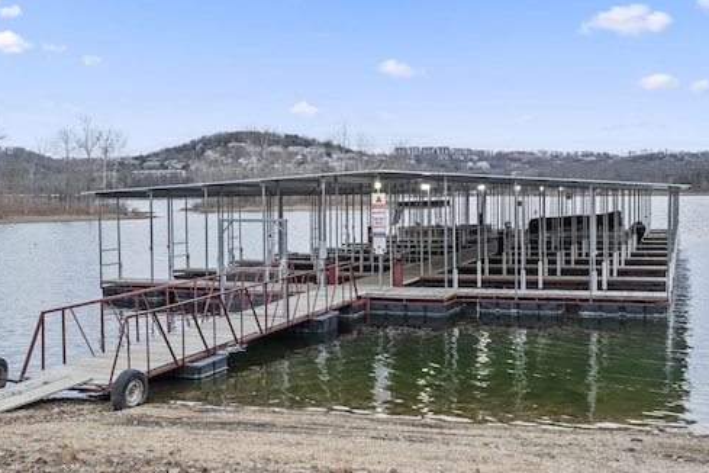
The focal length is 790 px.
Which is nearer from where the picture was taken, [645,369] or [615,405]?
[615,405]

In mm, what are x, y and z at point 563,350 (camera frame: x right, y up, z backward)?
(4154, -2266, -15714)

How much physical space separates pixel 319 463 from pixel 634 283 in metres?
16.9

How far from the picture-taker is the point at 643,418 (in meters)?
11.0

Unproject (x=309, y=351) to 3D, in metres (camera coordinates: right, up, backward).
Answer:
(-0.91, -2.33, -15.87)

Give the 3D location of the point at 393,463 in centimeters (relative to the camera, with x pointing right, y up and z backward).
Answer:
(38, -223, -773)

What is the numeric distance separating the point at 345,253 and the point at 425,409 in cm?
1726

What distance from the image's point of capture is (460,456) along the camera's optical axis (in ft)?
26.6

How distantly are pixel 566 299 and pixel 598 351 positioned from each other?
4.01m

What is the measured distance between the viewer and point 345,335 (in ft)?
57.7

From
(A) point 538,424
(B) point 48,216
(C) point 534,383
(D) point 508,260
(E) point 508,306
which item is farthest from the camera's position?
(B) point 48,216

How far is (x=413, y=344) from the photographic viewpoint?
1651cm

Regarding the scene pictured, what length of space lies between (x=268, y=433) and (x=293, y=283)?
1191 centimetres

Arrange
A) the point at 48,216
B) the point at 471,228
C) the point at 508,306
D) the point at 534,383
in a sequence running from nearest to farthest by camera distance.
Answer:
the point at 534,383 < the point at 508,306 < the point at 471,228 < the point at 48,216

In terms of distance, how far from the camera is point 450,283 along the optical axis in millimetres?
22597

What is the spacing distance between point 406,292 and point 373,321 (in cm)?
130

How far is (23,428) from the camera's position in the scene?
29.2 ft

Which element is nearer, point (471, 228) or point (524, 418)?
point (524, 418)

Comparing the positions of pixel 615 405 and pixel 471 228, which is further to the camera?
pixel 471 228

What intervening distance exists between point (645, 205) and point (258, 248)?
1093 inches

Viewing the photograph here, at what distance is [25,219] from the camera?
73.7m

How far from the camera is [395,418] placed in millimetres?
10681

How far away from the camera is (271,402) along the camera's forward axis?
467 inches
